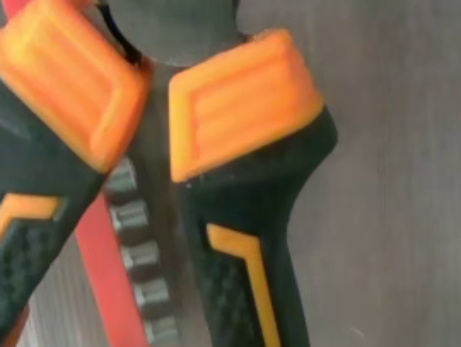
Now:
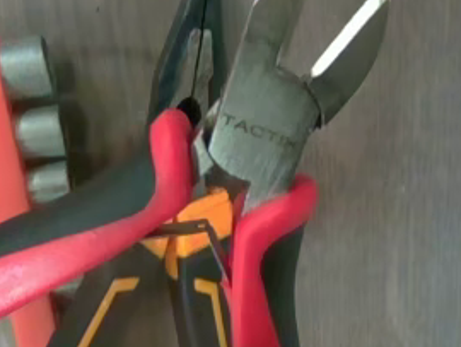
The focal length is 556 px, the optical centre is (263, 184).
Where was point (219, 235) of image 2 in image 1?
hidden
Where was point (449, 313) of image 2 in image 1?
out of view
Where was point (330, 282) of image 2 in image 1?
[358, 168]
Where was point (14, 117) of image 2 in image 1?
hidden
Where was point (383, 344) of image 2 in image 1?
[413, 225]
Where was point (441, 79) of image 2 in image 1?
out of view
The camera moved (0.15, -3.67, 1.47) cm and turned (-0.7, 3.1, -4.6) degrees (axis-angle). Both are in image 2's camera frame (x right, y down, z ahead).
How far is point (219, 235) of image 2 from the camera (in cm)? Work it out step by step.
In image 1: hidden, so can't triangulate
Estimated depth ≈ 14.5 cm
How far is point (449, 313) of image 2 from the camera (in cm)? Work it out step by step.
In image 1: out of view, so can't triangulate
Estimated depth ≈ 18.1 cm
